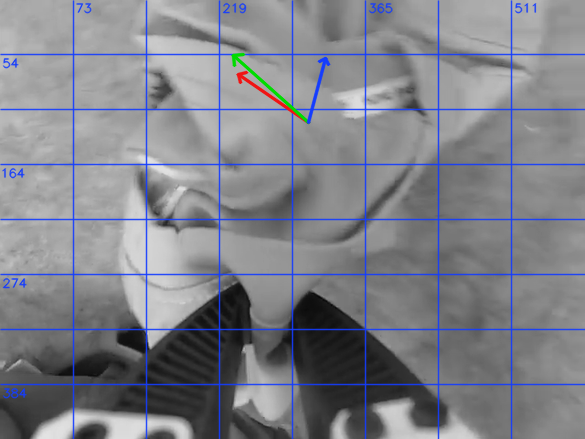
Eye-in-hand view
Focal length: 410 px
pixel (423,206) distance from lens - 190 millimeters
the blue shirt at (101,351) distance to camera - 198 millimeters
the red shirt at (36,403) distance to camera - 186 millimeters
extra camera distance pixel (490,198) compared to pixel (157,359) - 94 millimeters
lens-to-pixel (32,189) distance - 204 millimeters
